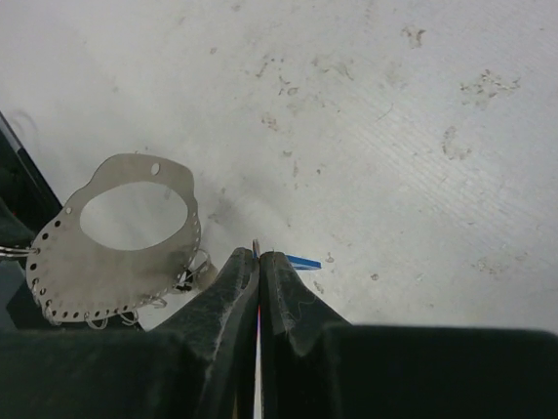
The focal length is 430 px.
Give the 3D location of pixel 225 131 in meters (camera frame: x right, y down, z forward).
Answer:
(-0.049, -0.072, 0.390)

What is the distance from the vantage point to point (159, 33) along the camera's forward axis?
43.8 cm

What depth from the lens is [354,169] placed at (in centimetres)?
33.7

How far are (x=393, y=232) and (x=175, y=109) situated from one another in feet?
0.798

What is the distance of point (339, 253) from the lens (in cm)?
33.3

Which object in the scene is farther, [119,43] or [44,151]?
[44,151]

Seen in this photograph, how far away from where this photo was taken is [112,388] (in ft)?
0.105

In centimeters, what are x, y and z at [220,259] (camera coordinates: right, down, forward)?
(-5.1, 4.4, 37.5)

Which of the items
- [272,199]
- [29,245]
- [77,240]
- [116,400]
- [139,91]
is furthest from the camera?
[139,91]

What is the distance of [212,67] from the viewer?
0.405 meters

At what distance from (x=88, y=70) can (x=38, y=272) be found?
0.322 m

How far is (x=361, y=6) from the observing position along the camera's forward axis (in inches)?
13.78

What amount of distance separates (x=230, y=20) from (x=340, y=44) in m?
0.119

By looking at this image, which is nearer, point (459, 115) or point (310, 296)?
point (310, 296)

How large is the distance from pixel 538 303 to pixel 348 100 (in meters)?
0.198

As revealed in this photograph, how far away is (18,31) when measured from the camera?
0.543 metres

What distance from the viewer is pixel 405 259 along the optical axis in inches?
12.32

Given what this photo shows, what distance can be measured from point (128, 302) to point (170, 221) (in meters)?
0.122

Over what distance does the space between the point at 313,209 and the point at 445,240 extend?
102mm

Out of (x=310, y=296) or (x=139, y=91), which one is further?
(x=139, y=91)

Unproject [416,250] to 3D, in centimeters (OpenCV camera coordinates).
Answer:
(10.0, 3.0, 31.1)

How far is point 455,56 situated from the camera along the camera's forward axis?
31.5cm

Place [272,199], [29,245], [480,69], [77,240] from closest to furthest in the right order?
1. [29,245]
2. [77,240]
3. [480,69]
4. [272,199]
